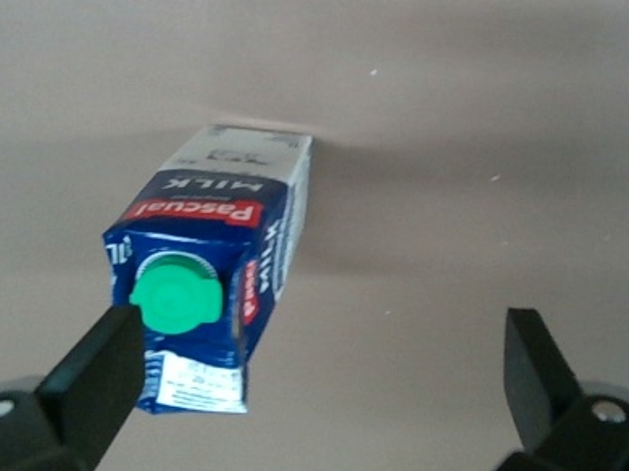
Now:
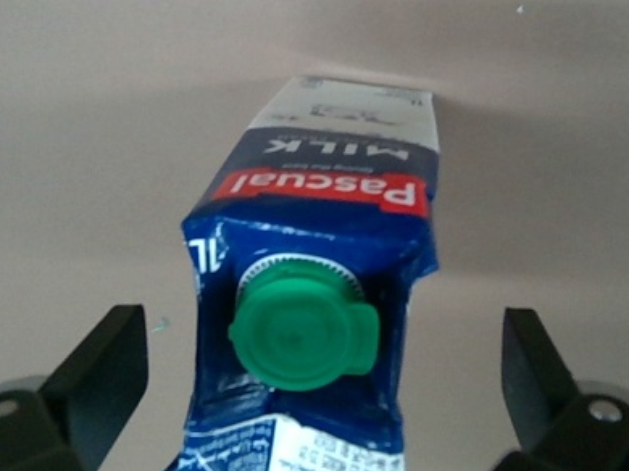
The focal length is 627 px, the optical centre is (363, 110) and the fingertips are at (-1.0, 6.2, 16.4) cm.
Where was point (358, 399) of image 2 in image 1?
[213, 338]
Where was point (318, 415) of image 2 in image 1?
[187, 349]
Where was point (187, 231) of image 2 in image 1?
[106, 239]
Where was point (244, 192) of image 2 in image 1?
[143, 215]
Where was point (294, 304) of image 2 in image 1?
[169, 280]
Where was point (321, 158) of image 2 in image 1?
[199, 191]
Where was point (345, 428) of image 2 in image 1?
[204, 356]
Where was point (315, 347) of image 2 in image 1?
[182, 307]
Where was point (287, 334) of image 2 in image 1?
[165, 299]
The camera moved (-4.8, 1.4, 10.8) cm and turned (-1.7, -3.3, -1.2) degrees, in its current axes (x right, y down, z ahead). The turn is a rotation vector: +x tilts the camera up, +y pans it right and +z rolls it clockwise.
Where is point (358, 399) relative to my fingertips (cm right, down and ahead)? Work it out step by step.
Match in image 1: (213, 338)
Lens distortion: small
Corrected for the turn = (213, 338) rotated by (1.7, 3.3, 1.2) degrees = (248, 312)
Shift in x = 248 - 358 = -110 px
Pixels from centre = 248 - 363 = -115 px
Depth = (focal length * move right - pixels from centre * move ahead) / shift = (627 * (-4.8) - (-115) * 10.8) / (-110) = (-3009.6 - (-1242)) / (-110) = -1767.6 / (-110) = 16.1 cm
Right of the camera = (x - centre x) * depth / focal length = (358 - 363) * 16.1 / 627 = -0.1 cm
Down from the camera = (y - centre y) * depth / focal length = (399 - 110) * 16.1 / 627 = 7.4 cm
Offset = (right, down, depth) - fingertips = (-0.1, 7.4, 16.1) - (-1.0, 6.2, 16.4) = (0.9, 1.2, -0.3) cm
Would closing now pinch that exact spot? maybe
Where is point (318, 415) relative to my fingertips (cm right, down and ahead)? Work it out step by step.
Match in image 1: (187, 349)
Lens distortion: small
Corrected for the turn = (187, 349) rotated by (1.7, 3.3, 1.2) degrees = (222, 321)
Shift in x = 222 - 318 = -96 px
Pixels from centre = 222 - 363 = -141 px
Depth = (focal length * move right - pixels from centre * move ahead) / shift = (627 * (-4.8) - (-141) * 10.8) / (-96) = (-3009.6 - (-1522.8)) / (-96) = -1486.8 / (-96) = 15.5 cm
Right of the camera = (x - centre x) * depth / focal length = (318 - 363) * 15.5 / 627 = -1.1 cm
Down from the camera = (y - centre y) * depth / focal length = (415 - 110) * 15.5 / 627 = 7.5 cm
Offset = (right, down, depth) - fingertips = (-1.1, 7.5, 15.5) - (-1.0, 6.2, 16.4) = (-0.1, 1.3, -0.9) cm
Would closing now pinch that exact spot? maybe
